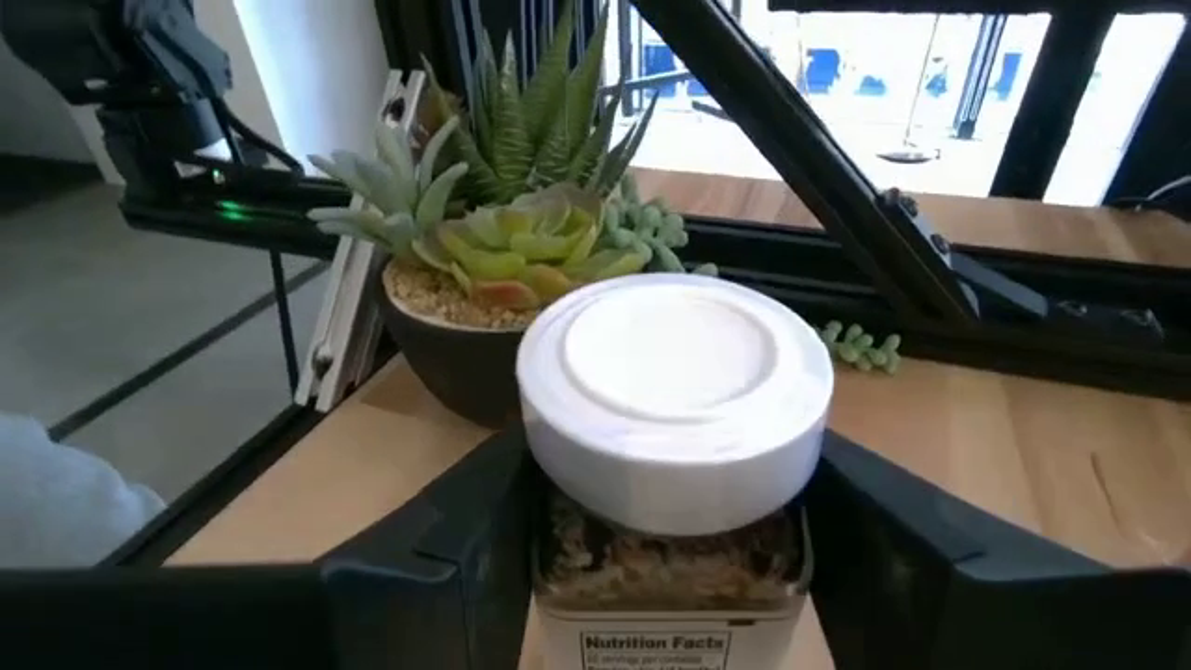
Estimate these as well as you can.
Operator: hey which is further back, the white-lidded jar or the succulent pot @ (x=460, y=356)
Robot: The succulent pot.
Operator: Please work out how wide the white-lidded jar is. Give it in centimeters.
Robot: 3.8 centimeters.
